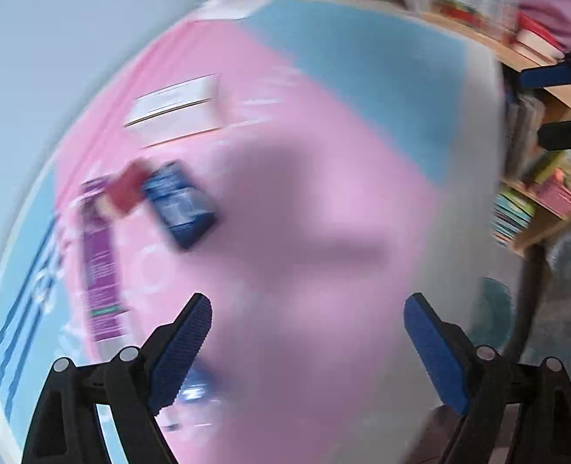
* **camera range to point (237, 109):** 294 mm
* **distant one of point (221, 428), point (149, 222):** point (149, 222)
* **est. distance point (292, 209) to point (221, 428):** 204 mm
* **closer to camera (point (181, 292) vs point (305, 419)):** point (305, 419)
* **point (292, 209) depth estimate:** 239 mm
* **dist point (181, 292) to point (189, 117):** 176 mm
